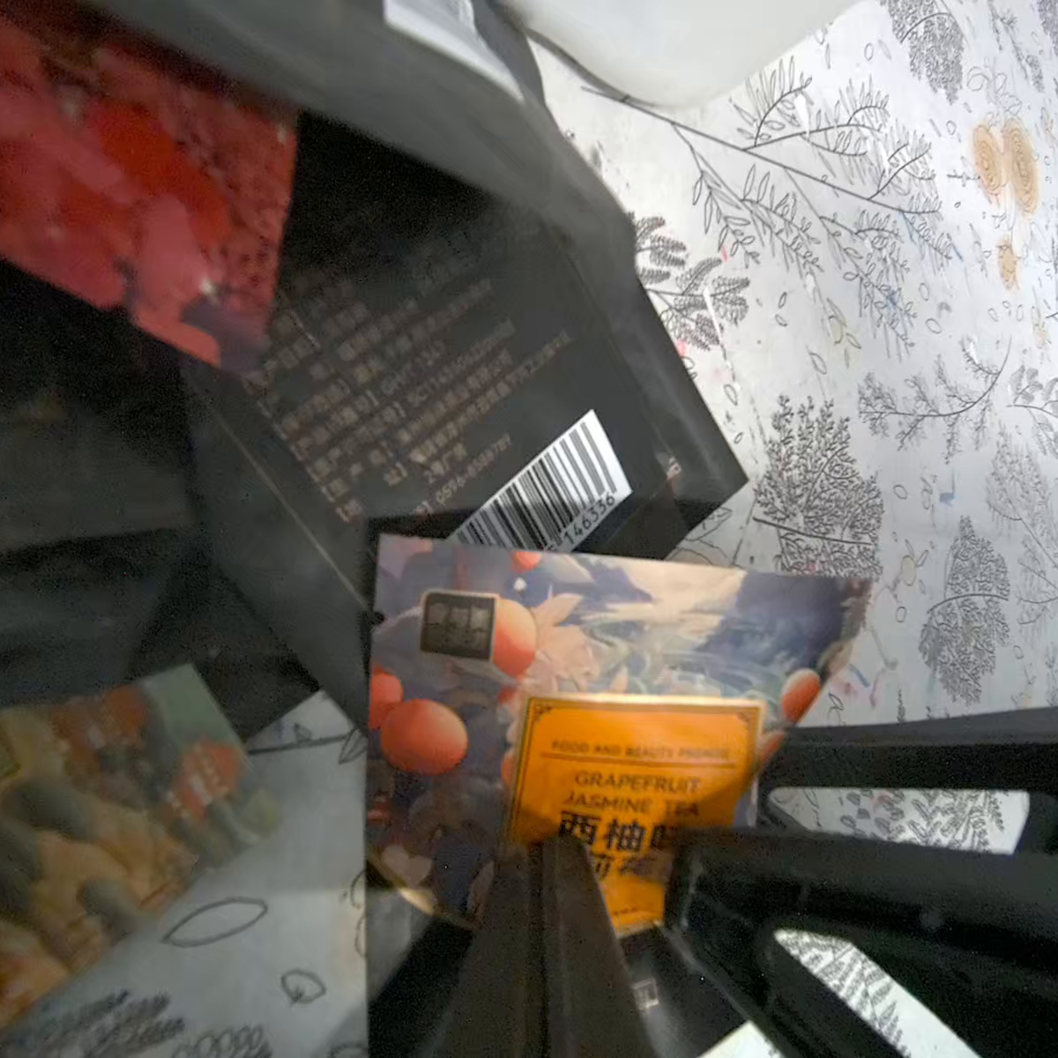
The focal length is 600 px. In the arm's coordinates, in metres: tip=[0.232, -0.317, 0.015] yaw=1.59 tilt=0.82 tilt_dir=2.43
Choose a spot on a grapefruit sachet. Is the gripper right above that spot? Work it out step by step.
Grapefruit sachet: at (600, 659)
Spot straight below the gripper: (512, 857)
Error right in the picture ≈ -0.001 m
Error up in the picture ≈ 0.032 m
Picture right, in the arm's axes = (cos(yaw), sin(yaw)) = (cos(1.59), sin(1.59)) = (-0.019, 1.000)
Picture up, in the arm's axes = (-sin(yaw), cos(yaw)) = (-1.000, -0.019)
Move = error right × picture right + error up × picture up = -0.001 × (-0.019, 1.000) + 0.032 × (-1.000, -0.019) = (-0.032, -0.002) m
New position = tip + move = (0.232, -0.317) + (-0.032, -0.002) = (0.200, -0.319) m
Length of the move = √((-0.032)² + (-0.002)²) = 0.032 m
Lined up (within 0.02 m)? 0.032 ≥ 0.02, so no
